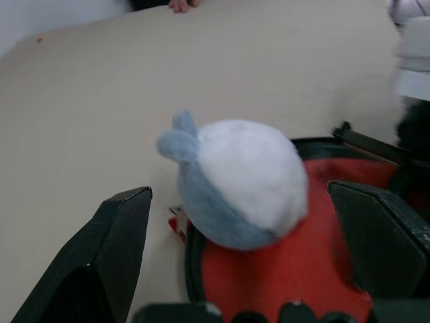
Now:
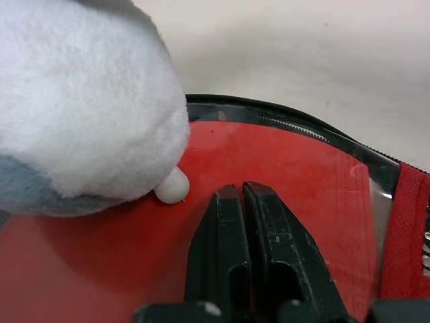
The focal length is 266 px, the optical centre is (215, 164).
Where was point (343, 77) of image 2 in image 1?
[353, 95]
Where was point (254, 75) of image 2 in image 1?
[291, 112]
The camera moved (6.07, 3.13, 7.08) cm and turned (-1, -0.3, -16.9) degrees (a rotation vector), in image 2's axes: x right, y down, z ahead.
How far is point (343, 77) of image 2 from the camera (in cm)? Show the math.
In image 1: (353, 95)
Lens distortion: small
Corrected for the turn = (353, 95) rotated by (1, 0.3, 16.9) degrees = (370, 134)
Disparity in y = 134 − 77 = 57 px
Pixels from centre = 134 − 164 = -30 px
Depth = (focal length × move down − pixels from centre × move ahead) / disparity = (266 × 3.13 − (-30) × 7.08) / 57 = (832.58 − (-212.4)) / 57 = 1044.98 / 57 = 18.3 cm
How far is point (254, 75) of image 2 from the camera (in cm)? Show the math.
In image 1: (291, 112)
Lens distortion: small
Corrected for the turn = (291, 112) rotated by (1, 0.3, 16.9) degrees = (305, 132)
Disparity in y = 132 − 75 = 57 px
Pixels from centre = 132 − 164 = -32 px
Depth = (focal length × move down − pixels from centre × move ahead) / disparity = (266 × 3.13 − (-32) × 7.08) / 57 = (832.58 − (-226.56)) / 57 = 1059.14 / 57 = 18.6 cm
